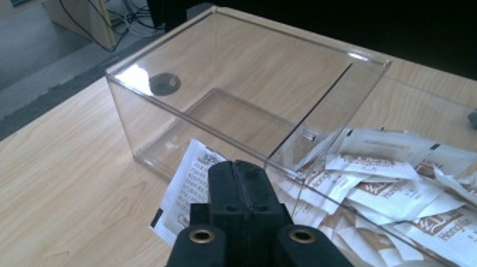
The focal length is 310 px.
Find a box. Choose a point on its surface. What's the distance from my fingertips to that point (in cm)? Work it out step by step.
Where the fingertips would meet: at (228, 190), depth ~ 11.4 cm
Box: at (228, 81), depth ~ 39.3 cm
Forward = object depth - fingertip depth = 39.3 - 11.4 = 27.9 cm
Right of the fingertips ~ 2.4 cm
Down from the fingertips ~ -12.1 cm
Distance = sqrt(forward**2 + right**2 + down**2) = sqrt(27.9**2 + 2.4**2 + (-12.1)**2) = 30.5 cm
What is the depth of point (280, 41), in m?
0.307
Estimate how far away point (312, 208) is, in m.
0.238
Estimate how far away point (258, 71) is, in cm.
35.3
